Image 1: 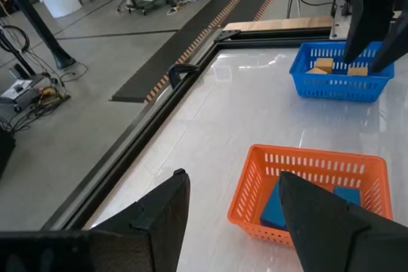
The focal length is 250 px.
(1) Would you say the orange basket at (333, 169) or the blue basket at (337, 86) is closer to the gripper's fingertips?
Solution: The orange basket
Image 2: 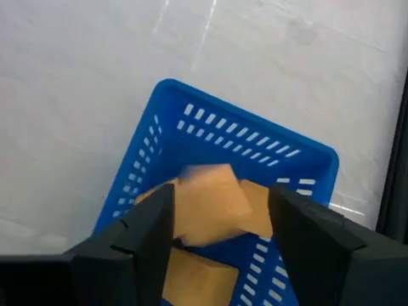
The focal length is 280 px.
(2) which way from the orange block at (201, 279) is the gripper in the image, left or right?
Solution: Right
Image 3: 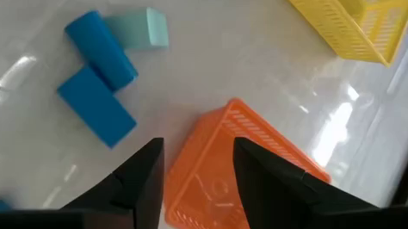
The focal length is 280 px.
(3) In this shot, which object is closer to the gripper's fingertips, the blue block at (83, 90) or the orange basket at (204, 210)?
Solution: The blue block
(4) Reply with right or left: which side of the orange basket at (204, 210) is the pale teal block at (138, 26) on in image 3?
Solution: Left
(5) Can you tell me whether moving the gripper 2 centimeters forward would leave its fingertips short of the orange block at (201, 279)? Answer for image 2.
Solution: Yep
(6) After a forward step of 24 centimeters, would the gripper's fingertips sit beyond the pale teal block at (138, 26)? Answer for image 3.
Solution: Yep
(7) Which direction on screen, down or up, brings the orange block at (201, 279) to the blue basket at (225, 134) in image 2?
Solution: Up
